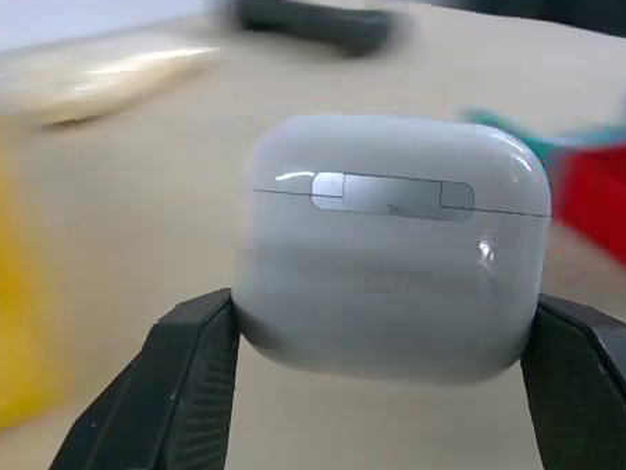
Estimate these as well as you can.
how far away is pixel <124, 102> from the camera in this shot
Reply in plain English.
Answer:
About 444 mm from the camera.
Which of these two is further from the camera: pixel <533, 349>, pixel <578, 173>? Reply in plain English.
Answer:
Probably pixel <578, 173>.
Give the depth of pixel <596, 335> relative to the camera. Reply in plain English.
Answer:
72 mm or so.
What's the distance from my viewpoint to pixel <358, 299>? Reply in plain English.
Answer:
I'd say 87 mm.
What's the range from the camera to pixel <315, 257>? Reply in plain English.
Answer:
It's roughly 88 mm from the lens.
